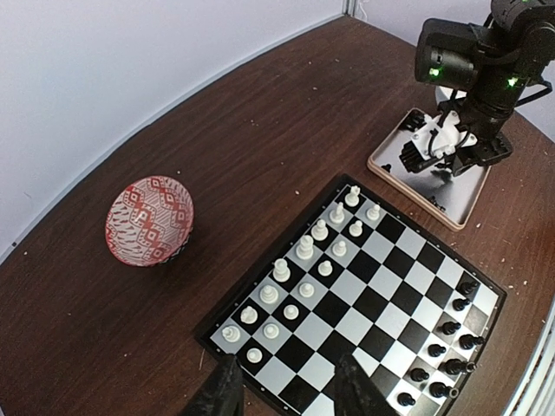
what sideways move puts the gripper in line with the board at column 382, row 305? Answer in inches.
About 4.2 in right, I think.
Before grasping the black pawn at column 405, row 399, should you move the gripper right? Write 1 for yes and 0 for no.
1
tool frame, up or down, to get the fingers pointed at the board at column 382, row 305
In the end effector's frame, pointing straight at the board at column 382, row 305 requires the gripper to move down.
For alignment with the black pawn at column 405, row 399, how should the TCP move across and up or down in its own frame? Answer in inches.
The gripper should go 5.0 in right and 7.7 in down.
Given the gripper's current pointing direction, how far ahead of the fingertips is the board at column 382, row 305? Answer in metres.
0.176 m in the pointing direction.
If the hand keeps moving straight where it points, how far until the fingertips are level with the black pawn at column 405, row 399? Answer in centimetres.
8.8 cm forward.
